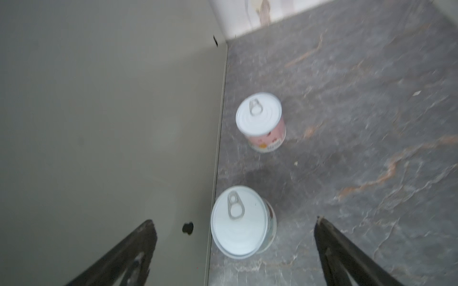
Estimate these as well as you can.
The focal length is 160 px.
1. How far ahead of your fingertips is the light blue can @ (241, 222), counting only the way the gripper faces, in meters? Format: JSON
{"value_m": 0.07}
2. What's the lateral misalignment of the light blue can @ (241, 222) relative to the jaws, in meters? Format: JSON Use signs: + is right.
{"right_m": 0.01}
